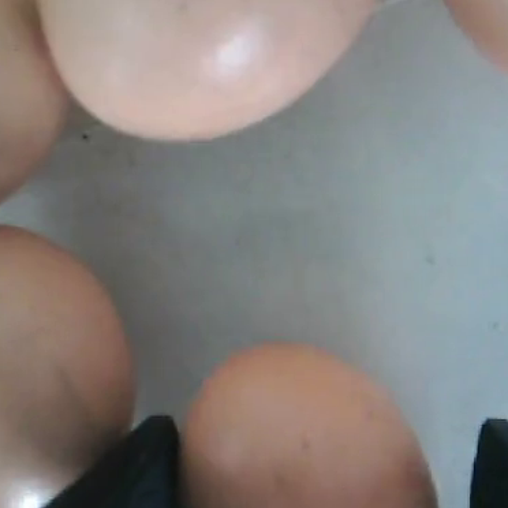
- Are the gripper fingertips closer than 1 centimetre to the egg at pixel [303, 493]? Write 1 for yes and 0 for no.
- 0
